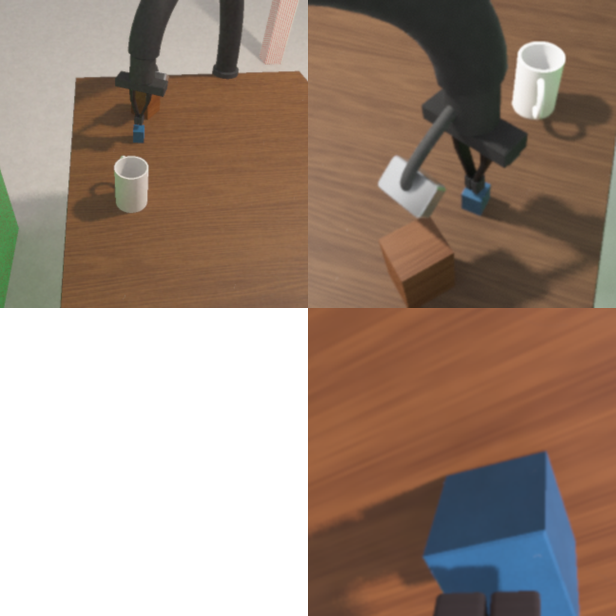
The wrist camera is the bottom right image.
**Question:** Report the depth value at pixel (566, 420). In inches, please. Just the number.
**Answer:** 5

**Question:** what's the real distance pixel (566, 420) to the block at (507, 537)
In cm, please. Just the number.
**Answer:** 4

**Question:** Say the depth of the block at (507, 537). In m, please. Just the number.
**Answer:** 0.12

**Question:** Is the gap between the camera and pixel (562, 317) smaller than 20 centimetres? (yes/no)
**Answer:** yes

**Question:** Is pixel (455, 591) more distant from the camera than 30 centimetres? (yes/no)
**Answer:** no

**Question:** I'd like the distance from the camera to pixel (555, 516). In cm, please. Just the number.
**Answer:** 13

